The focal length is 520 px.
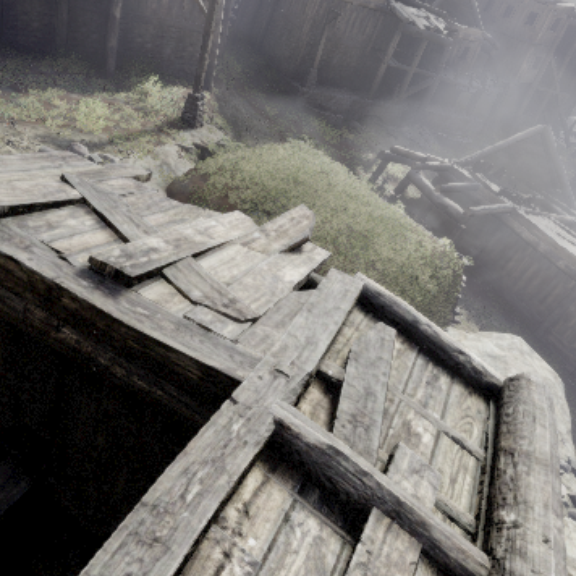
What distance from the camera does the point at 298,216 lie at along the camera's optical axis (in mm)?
6919

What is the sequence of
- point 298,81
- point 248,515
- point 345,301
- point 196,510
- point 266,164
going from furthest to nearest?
point 298,81 > point 266,164 > point 345,301 > point 248,515 > point 196,510

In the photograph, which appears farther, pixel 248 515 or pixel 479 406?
pixel 479 406

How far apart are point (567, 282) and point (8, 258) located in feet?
72.5

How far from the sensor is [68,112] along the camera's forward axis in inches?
702

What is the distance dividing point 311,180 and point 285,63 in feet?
63.0

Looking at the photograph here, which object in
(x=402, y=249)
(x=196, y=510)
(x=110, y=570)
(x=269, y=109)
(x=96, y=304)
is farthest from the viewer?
(x=269, y=109)

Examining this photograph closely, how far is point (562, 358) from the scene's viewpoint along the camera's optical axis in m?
21.5

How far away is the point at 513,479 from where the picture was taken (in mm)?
4200

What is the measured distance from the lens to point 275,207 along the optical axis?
53.4 feet

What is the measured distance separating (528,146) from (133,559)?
30879mm

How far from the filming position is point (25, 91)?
59.8ft

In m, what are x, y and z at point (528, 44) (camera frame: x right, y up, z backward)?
(18.30, 18.74, -39.90)

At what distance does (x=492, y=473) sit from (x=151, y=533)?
116 inches

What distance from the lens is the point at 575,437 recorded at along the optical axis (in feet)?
59.0

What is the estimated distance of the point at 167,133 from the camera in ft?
62.7

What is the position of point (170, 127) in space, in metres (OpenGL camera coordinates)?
(-4.59, 6.28, -19.64)

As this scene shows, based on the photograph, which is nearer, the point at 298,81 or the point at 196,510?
the point at 196,510

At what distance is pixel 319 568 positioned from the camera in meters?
3.33

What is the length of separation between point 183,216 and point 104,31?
20727 mm

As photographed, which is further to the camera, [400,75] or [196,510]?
[400,75]

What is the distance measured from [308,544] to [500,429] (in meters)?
2.33

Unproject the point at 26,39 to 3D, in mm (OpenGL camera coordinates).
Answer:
(-11520, 10948, -21810)
